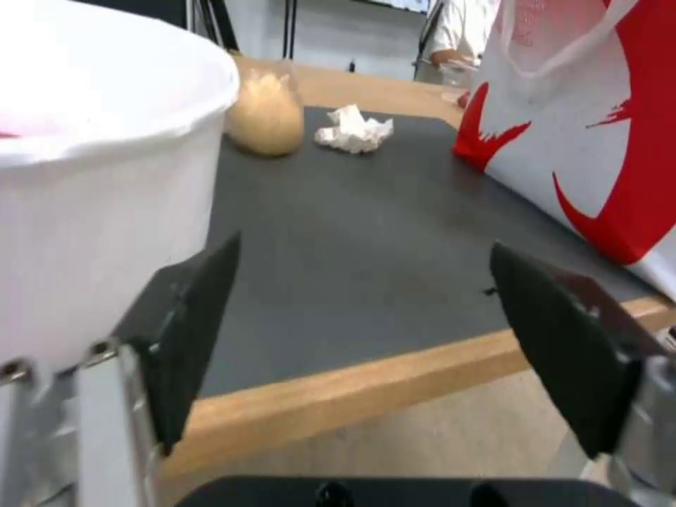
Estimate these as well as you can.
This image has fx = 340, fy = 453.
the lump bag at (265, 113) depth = 34.0 centimetres.
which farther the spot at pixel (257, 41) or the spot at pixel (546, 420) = The spot at pixel (257, 41).
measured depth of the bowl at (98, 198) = 12.4 centimetres.
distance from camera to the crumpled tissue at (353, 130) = 39.8 centimetres.
